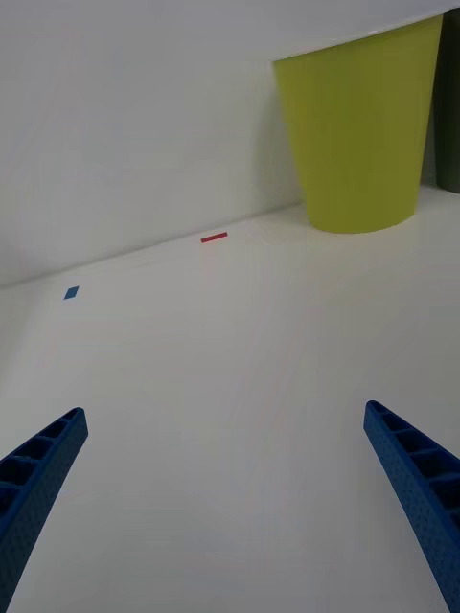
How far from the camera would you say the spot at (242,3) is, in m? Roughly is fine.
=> 0.51 m.
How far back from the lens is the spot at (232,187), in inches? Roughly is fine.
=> 25 in.
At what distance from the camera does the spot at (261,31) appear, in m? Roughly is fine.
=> 0.53 m.
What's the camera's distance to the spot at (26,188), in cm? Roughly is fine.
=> 59 cm.
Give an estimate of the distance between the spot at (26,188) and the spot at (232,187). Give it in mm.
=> 329 mm.
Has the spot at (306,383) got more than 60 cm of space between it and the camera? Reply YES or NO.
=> NO.
